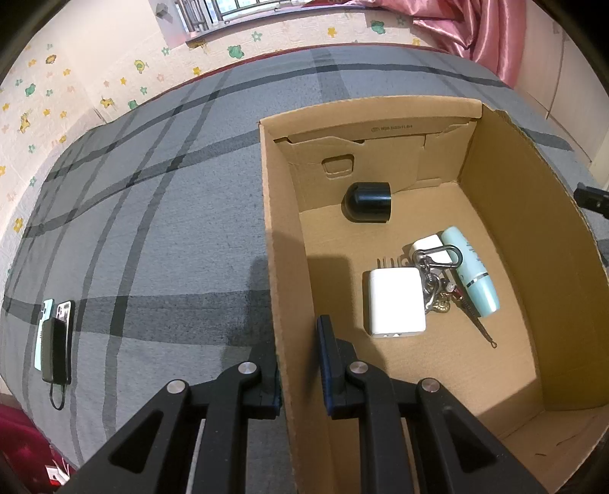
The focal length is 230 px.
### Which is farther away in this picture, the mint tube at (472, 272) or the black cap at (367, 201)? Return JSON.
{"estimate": "black cap"}

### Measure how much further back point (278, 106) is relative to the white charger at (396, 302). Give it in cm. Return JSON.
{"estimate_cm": 21.9}

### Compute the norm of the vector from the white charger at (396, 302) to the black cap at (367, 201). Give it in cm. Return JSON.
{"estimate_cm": 9.3}

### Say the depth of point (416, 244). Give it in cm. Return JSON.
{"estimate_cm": 17.7}

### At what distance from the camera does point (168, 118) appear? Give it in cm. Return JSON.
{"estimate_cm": 48.1}

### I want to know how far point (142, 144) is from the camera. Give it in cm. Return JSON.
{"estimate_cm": 44.9}

